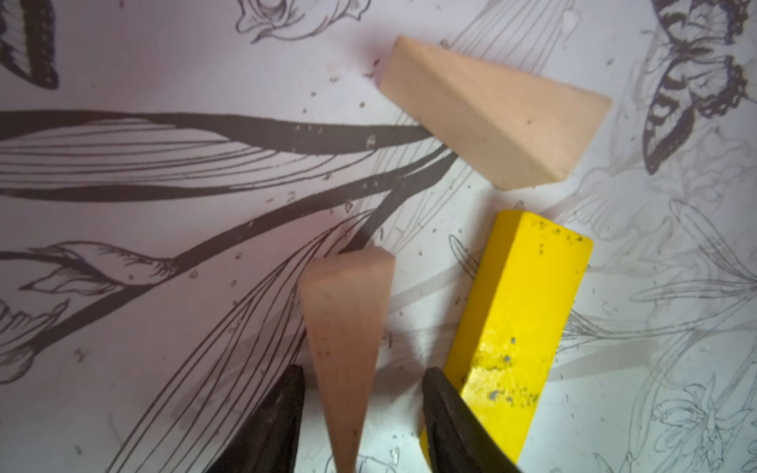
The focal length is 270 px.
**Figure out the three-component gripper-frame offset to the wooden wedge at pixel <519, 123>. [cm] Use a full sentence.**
For the tool tip to get to the wooden wedge at pixel <519, 123>, move it 4.2 cm right, 8.0 cm up and 1.5 cm forward.

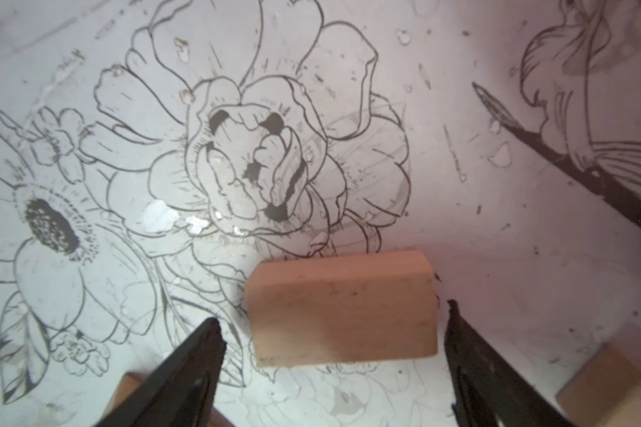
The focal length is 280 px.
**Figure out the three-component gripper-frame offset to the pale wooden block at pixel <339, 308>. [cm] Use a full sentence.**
For the tool tip to get to the pale wooden block at pixel <339, 308>, move it 0.2 cm right, 1.4 cm up and 0.1 cm back.

